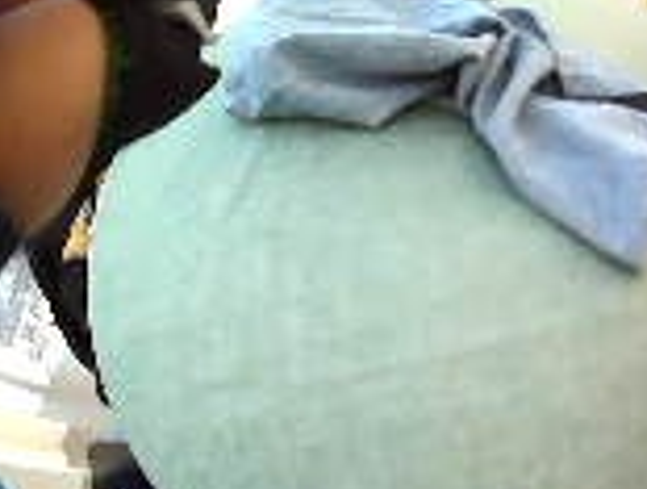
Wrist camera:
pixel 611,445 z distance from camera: 93 mm
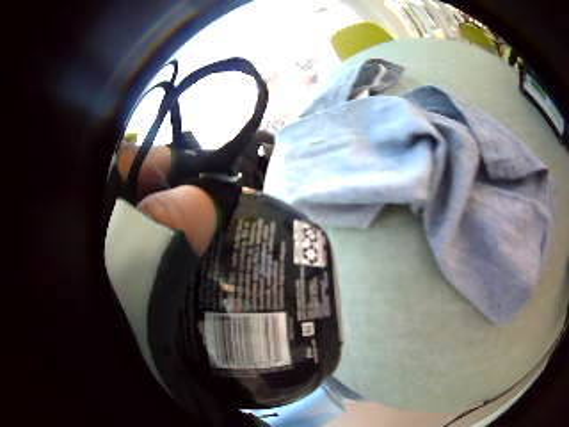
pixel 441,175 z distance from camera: 94 mm
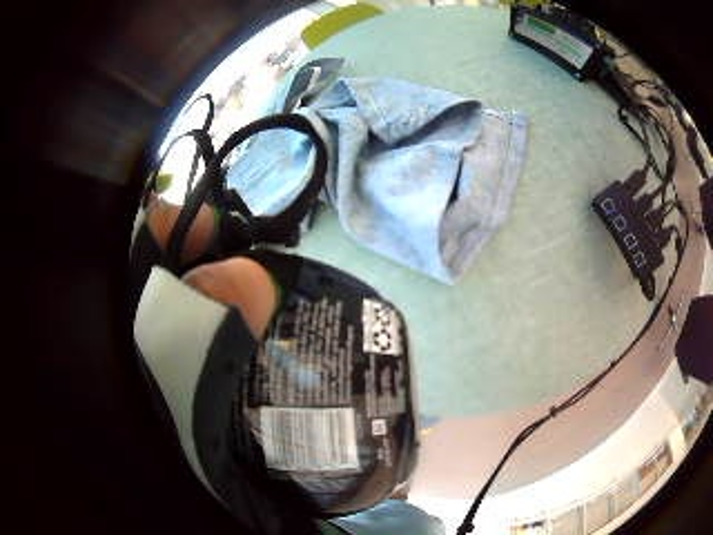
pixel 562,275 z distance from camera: 137 mm
